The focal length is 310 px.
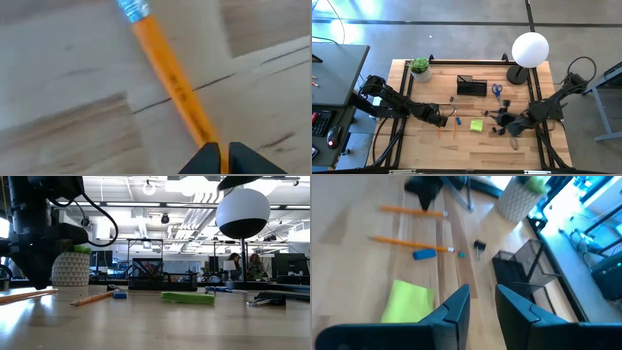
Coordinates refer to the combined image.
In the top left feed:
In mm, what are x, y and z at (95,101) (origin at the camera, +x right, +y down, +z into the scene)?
(-21, 5, 116)

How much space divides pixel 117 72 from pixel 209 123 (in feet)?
0.126

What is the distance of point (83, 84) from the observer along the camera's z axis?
11.5cm

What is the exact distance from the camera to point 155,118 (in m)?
0.118

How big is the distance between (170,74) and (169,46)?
10 mm

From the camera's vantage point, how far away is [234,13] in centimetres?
11.1

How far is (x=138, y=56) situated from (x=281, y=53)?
2.12 inches

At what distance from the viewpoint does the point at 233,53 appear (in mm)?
114

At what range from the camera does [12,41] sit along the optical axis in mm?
111

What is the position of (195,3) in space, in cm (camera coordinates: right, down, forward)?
(1.4, -2.9, 11.0)

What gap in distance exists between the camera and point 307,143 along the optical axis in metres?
0.122

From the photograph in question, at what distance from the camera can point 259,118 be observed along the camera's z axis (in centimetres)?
11.9

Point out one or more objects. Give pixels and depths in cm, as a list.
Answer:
- orange pencil (160, 58): 10.8 cm

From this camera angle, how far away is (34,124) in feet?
0.383
